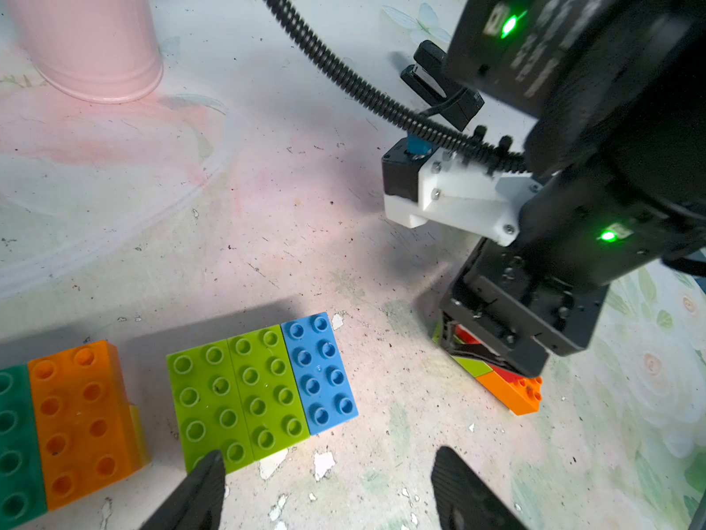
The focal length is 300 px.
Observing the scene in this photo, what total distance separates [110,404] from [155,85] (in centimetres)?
24.5

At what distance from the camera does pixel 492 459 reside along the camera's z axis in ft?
0.784

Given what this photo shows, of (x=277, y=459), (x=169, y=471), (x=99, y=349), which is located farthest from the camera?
(x=277, y=459)

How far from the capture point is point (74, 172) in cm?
20.3

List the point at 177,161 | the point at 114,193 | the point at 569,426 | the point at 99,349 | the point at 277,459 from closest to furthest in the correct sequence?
the point at 99,349 → the point at 277,459 → the point at 114,193 → the point at 177,161 → the point at 569,426

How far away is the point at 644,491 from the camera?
0.288 m

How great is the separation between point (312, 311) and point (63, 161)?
20.8cm

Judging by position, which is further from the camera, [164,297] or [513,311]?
[164,297]

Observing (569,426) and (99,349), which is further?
(569,426)

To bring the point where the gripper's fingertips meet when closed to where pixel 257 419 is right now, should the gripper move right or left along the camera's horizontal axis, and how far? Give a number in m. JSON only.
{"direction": "left", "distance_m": 0.045}

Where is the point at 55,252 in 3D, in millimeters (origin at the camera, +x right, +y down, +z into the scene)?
(-195, -8, 180)

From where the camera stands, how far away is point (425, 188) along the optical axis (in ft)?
0.607

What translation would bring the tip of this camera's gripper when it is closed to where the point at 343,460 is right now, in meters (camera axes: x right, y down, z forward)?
(0.000, 0.070, 0.105)

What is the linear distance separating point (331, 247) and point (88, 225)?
177mm

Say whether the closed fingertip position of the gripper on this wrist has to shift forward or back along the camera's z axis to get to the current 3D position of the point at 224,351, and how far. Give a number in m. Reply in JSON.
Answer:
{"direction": "forward", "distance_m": 0.068}

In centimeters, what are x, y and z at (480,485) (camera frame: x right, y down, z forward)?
(3.2, 5.2, 7.5)

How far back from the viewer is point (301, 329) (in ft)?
0.592

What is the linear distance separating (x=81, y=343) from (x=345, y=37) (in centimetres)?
40.4

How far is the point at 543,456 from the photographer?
259 mm

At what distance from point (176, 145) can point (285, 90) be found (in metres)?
0.127

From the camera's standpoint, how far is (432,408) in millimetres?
236

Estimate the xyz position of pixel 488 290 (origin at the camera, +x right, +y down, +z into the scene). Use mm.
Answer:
(72, 14, 165)

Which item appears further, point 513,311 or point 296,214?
point 296,214

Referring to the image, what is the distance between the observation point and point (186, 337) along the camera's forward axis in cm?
19.0

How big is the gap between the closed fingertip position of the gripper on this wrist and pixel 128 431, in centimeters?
11.6

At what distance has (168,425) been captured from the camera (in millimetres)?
167

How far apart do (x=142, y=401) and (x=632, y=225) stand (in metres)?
0.256
